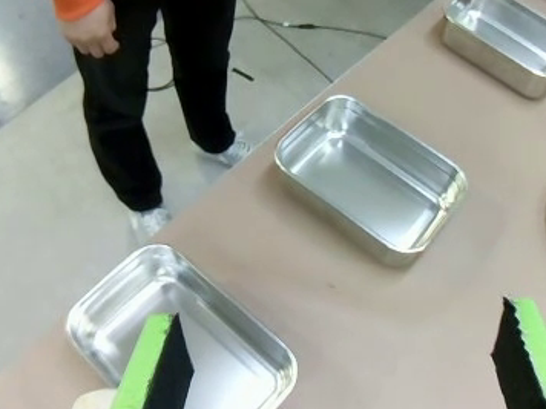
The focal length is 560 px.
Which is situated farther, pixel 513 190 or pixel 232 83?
pixel 232 83

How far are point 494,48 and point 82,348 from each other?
598mm

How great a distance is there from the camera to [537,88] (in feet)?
2.17

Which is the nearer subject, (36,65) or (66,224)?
(66,224)

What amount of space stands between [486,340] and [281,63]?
1.57 metres

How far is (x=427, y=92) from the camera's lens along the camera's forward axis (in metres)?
0.69

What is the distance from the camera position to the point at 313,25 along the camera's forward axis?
205.3 centimetres

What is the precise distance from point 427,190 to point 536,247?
14.3 centimetres

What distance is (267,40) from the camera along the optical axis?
2000 millimetres

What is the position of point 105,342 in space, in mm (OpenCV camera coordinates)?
(-158, 130, 498)

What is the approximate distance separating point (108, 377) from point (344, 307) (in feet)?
0.77

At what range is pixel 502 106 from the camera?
0.68 m

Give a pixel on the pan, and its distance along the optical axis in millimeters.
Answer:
(201, 327), 515 millimeters

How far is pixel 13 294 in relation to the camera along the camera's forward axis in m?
1.47

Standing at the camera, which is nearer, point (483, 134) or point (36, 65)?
point (483, 134)

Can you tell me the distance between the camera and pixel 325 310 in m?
0.54

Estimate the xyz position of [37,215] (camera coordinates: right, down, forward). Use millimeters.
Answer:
(-720, 39, 1602)

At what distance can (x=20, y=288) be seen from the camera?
58.34 inches
